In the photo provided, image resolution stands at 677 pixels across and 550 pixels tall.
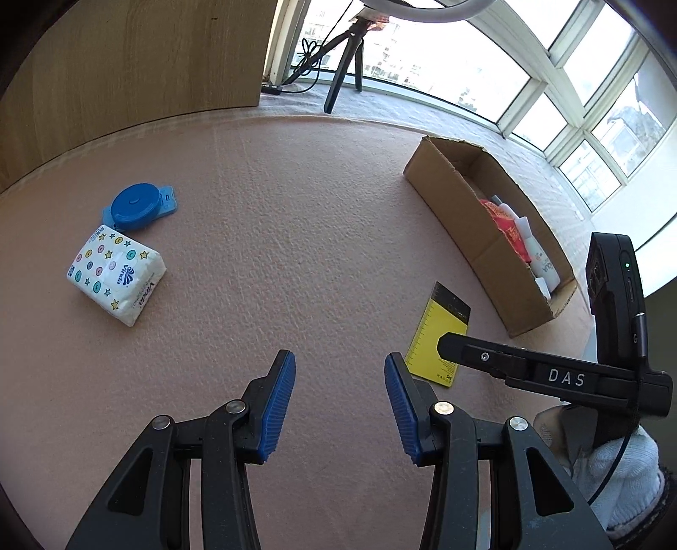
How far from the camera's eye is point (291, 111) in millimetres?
329

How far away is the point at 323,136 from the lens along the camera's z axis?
0.309m

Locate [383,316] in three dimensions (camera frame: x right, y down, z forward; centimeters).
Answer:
(3.6, 2.2, 20.9)

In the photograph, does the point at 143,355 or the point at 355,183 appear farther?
the point at 355,183

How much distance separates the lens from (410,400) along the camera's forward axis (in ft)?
0.271

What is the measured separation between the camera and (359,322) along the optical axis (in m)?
0.199

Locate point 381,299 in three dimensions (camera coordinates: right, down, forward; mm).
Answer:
(35, 9, 215)

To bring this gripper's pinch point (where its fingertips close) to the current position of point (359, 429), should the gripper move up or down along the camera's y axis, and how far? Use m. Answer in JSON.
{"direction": "down", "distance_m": 0.062}

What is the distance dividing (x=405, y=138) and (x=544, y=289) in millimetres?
325

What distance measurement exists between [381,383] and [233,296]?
12.5 centimetres

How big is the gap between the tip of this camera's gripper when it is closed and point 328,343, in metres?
0.054

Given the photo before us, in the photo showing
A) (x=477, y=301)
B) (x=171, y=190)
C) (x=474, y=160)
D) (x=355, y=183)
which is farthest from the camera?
(x=474, y=160)

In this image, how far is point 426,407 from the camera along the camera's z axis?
0.079 meters

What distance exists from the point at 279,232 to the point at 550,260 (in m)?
0.381

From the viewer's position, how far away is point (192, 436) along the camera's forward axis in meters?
0.061

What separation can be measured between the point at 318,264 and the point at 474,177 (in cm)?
33.7

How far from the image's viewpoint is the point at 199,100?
260mm

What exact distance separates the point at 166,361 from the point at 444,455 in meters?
0.167

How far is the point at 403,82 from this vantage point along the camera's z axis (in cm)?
51.6

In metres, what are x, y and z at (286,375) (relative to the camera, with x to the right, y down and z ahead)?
(-0.022, 0.036, 0.103)

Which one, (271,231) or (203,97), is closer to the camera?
(271,231)

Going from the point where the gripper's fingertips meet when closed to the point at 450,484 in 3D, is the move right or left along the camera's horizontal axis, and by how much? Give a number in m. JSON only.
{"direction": "right", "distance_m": 0.027}

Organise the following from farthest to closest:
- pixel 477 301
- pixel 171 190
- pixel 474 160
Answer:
pixel 474 160 → pixel 477 301 → pixel 171 190

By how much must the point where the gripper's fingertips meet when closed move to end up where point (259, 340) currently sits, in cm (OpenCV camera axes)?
(-5.5, 0.0, 4.0)

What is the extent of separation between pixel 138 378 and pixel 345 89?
23.76 inches

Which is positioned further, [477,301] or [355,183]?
[355,183]

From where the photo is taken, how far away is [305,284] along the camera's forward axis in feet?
0.658
